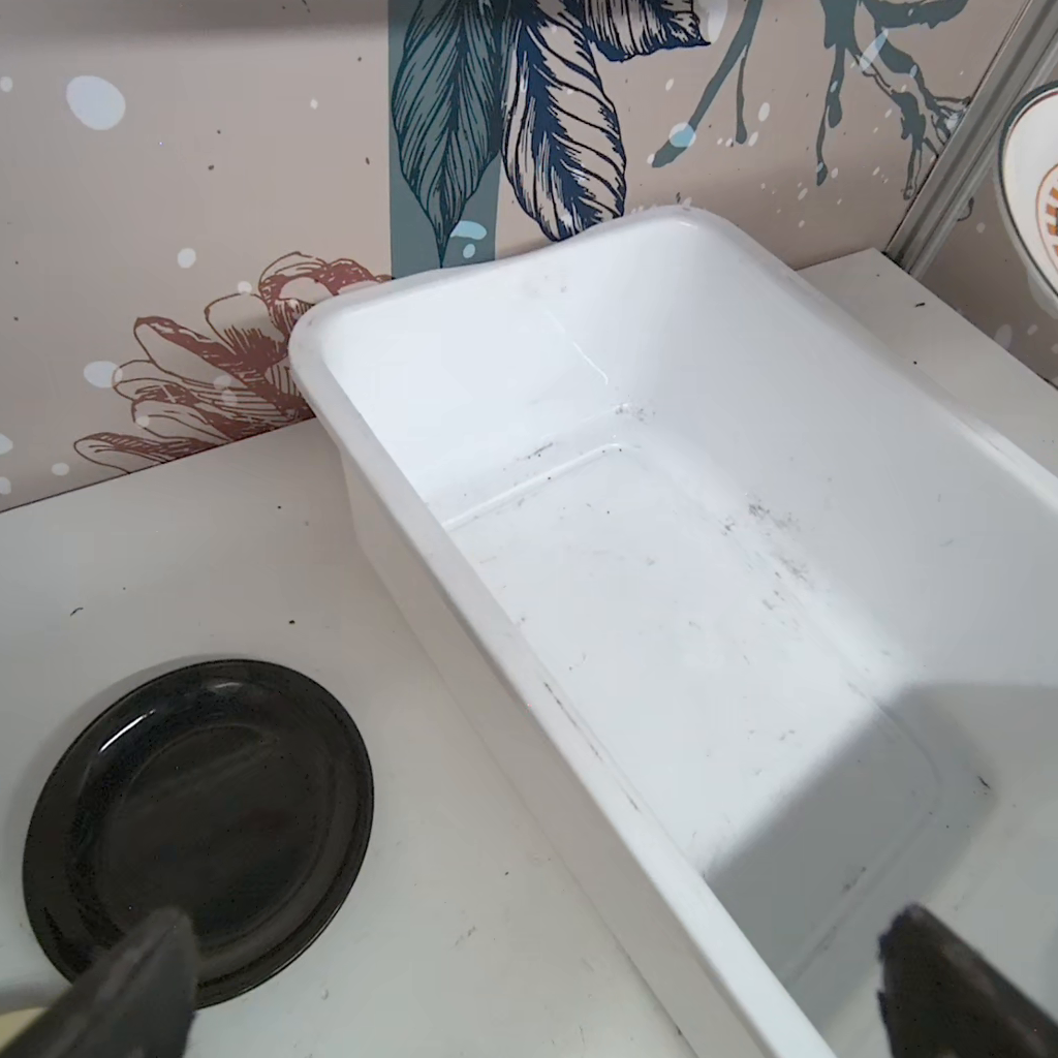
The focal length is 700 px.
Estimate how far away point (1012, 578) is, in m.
0.393
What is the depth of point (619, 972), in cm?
33.6
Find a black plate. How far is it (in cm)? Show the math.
Position in the image: (203, 827)
Edges: (40, 795), (363, 861)
Size in the image = sqrt((363 - 40)^2 + (861 - 795)^2) = 330 px
Actual size ≈ 14.9 cm
Distance from the camera = focal length * actual size / size in the image = 700 * 14.9 / 330 = 31.6 cm
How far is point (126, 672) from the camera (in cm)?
37.9
